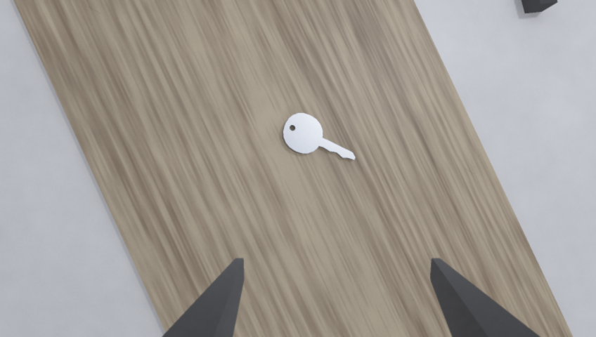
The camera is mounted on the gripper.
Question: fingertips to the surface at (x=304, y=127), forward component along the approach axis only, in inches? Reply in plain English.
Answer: Along the tool axis, the surface at (x=304, y=127) sits beyond the tool tip by 6.4 inches.

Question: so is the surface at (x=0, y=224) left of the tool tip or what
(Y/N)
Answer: Y.

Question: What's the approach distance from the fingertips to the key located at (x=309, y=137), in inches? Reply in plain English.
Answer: The forward offset of the key located at (x=309, y=137) from the gripper's fingertips along the tool axis is 6.3 inches.

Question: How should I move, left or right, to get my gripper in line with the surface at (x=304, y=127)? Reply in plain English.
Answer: With the gripper as reference, the surface at (x=304, y=127) sits to the left.

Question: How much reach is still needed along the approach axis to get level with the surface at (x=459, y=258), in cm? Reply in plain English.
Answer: Projected onto the approach axis, the distance from the fingertips to the surface at (x=459, y=258) comes to 16.1 centimetres.

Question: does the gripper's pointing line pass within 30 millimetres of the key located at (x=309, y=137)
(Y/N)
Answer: Y.

